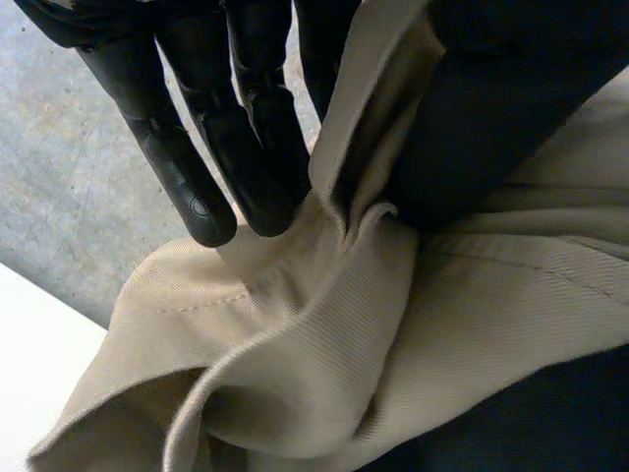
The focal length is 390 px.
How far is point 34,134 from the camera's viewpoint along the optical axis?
0.441 meters

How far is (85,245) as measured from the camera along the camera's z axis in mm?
467

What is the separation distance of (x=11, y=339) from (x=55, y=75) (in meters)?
0.293

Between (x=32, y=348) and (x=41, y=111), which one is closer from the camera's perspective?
(x=32, y=348)

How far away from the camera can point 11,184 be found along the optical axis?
444 millimetres

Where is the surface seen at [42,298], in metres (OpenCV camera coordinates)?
(-0.314, 0.068, 0.440)

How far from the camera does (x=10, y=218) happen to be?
1.470 feet

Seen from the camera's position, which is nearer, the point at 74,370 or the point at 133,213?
the point at 74,370

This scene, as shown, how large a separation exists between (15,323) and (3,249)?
0.395 ft

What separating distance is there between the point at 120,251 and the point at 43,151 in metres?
0.142

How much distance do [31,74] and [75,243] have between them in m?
0.197

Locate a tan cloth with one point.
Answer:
(324, 335)

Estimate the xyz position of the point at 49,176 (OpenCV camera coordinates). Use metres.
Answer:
(-0.313, -0.074, 0.450)

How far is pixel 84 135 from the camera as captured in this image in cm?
45.0

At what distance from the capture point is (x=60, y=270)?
1.526ft

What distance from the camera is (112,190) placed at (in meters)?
0.464

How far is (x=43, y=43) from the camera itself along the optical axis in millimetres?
431
